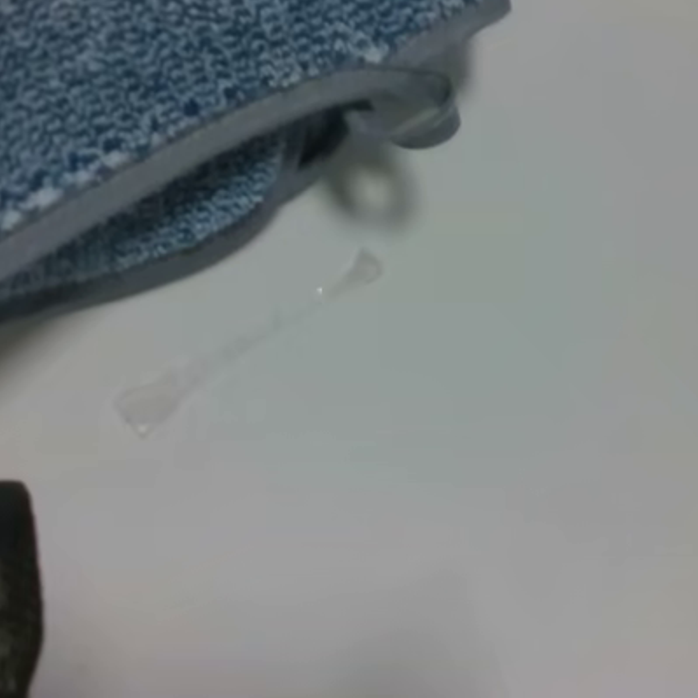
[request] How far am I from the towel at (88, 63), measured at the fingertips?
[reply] ~113 millimeters
